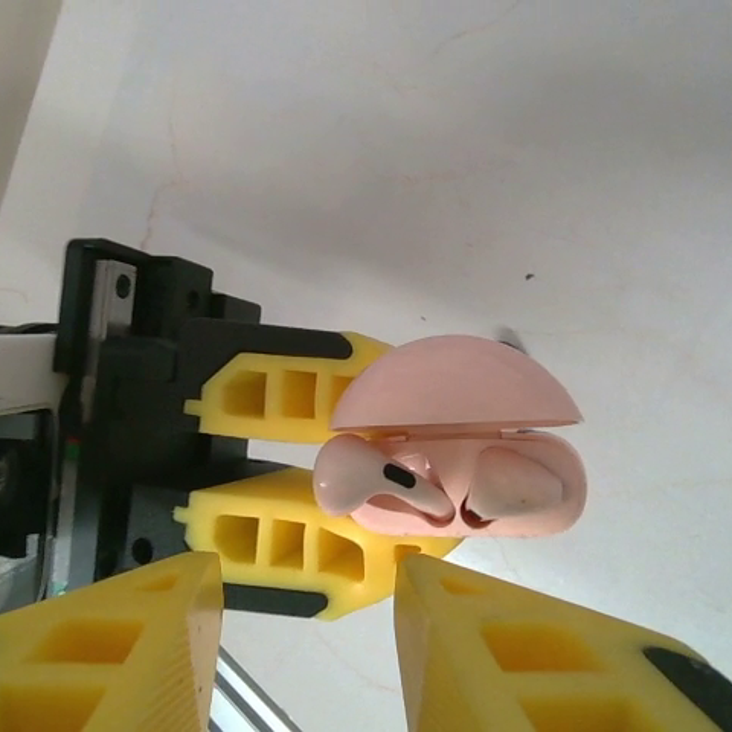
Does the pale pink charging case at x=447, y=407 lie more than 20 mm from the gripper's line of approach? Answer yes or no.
Yes
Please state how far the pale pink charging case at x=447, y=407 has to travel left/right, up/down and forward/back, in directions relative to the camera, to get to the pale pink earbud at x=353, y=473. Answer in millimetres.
17 mm to the left, 12 mm down, 2 mm forward
